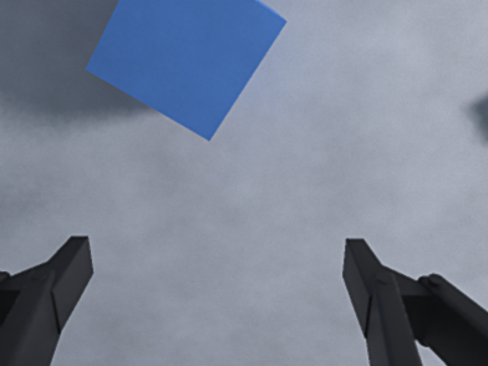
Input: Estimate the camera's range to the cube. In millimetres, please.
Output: 163 mm
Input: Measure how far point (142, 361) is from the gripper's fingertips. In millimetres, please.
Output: 211 mm
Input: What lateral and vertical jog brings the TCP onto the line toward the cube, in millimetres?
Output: 15 mm to the left, 73 mm up
